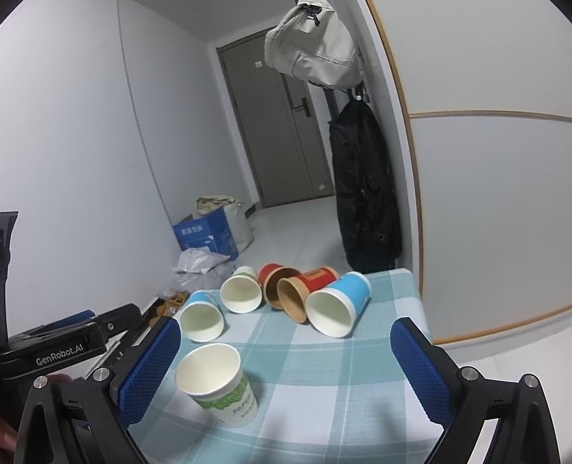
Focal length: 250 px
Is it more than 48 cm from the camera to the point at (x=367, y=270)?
Yes
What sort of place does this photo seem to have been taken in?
It looks like an indoor space with white walls, a grey door and a table in the foreground.
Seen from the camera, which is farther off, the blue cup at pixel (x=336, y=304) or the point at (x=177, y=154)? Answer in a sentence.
Of the blue cup at pixel (x=336, y=304) and the point at (x=177, y=154), the more distant from the viewpoint is the point at (x=177, y=154).
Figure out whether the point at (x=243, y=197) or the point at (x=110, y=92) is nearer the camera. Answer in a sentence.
For the point at (x=110, y=92) versus the point at (x=243, y=197), closer to the camera is the point at (x=110, y=92).
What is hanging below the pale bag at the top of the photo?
A black bag is hanging below the pale one.
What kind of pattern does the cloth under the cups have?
Pale blue and white checks
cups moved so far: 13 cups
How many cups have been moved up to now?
13 cups
